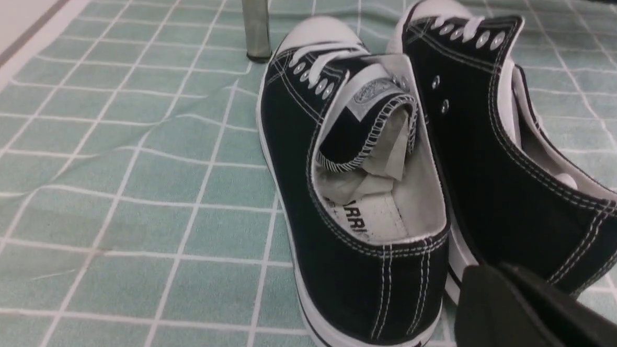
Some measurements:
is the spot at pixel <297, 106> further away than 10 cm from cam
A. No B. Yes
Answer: B.
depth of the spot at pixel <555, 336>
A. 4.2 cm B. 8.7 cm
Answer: B.
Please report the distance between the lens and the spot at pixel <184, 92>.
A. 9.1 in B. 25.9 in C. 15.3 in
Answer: C.
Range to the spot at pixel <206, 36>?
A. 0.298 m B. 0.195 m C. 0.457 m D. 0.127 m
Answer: C.
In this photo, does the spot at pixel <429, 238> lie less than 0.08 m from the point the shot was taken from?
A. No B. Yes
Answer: A.
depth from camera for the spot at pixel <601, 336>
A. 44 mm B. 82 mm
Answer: B.
